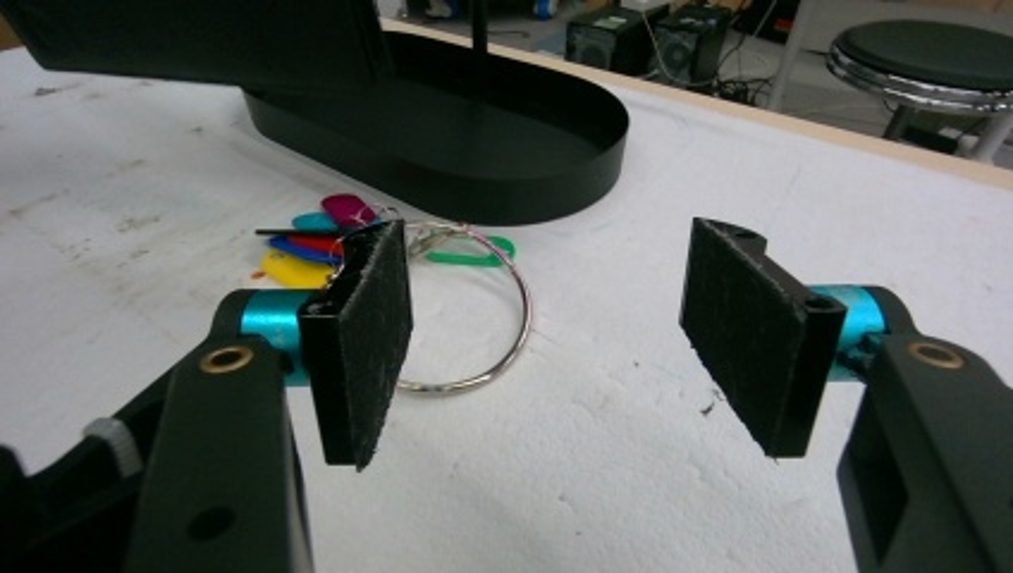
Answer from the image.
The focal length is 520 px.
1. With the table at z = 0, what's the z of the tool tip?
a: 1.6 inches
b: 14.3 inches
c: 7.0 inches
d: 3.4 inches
d: 3.4 inches
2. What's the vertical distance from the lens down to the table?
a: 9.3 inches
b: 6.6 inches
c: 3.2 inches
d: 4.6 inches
b: 6.6 inches
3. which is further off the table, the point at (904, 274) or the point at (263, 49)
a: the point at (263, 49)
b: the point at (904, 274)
a: the point at (263, 49)
